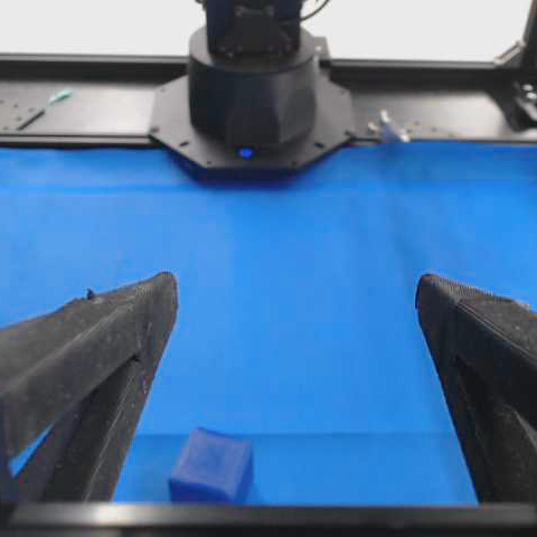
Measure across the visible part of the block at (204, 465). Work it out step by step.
Actual span ≈ 4.3 cm
Edge pixels: (176, 465), (252, 467)
Span in the image = √((252 - 176)² + (467 - 465)²) = 76 px
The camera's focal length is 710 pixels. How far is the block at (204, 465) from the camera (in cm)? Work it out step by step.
Depth = focal length × actual span / span in the image = 710 × 4.3 / 76 = 40.2 cm
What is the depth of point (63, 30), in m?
0.90
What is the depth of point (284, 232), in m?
0.62
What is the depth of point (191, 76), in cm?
66.7
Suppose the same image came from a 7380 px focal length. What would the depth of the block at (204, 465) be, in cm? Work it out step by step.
Depth = focal length × actual span / span in the image = 7380 × 4.3 / 76 = 417.6 cm
